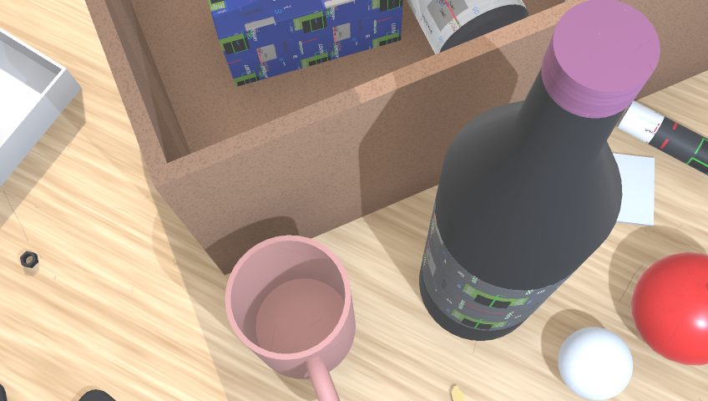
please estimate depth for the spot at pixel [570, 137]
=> 24.8 cm.
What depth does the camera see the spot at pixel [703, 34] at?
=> 47.7 cm.
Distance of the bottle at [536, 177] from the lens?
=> 28.0 cm.
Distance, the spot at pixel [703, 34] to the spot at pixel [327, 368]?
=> 30.5 cm.
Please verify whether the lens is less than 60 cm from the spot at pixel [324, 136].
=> Yes.
